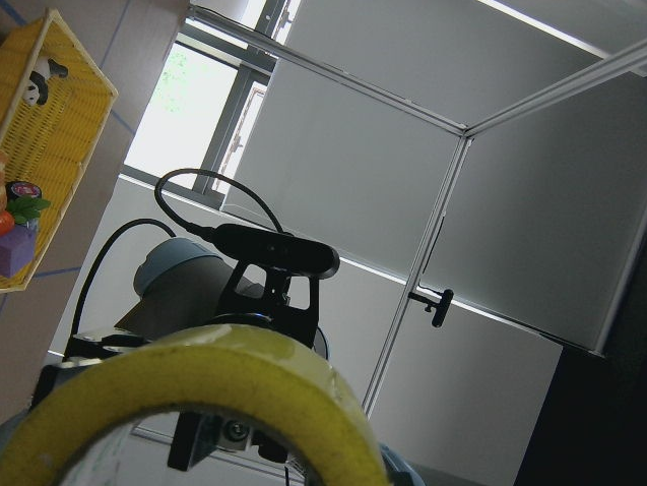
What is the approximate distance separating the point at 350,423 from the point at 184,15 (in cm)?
146.1

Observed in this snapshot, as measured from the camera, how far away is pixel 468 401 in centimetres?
263.8

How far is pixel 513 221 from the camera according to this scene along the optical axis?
272.9 centimetres

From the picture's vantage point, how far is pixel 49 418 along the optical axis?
0.109 m

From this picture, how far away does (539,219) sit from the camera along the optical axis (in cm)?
274.5

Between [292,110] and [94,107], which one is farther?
[292,110]

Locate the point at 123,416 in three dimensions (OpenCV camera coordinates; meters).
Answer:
(-0.047, 0.041, 0.111)

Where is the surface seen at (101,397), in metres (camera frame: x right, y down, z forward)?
(-0.052, 0.036, 0.110)

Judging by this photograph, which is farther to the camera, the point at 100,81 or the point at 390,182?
the point at 390,182

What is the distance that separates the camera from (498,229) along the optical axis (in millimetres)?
2721

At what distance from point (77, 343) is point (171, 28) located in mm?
1246

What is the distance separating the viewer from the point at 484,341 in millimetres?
2639

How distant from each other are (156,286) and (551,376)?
110.74 inches

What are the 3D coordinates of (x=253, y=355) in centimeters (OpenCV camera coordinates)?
(-1.6, 2.6, 10.8)

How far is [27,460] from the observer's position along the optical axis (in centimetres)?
10.7

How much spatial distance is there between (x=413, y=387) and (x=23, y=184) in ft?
7.453

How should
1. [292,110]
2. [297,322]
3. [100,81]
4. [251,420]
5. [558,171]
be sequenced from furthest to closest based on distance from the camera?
[558,171] → [292,110] → [100,81] → [297,322] → [251,420]

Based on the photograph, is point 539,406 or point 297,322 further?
point 539,406

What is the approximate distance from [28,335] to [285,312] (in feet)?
3.347

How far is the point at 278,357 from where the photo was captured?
0.365ft

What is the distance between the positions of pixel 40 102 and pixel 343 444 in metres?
0.754

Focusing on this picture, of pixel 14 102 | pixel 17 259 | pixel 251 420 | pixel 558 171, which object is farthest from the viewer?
pixel 558 171

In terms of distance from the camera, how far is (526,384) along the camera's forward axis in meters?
2.673
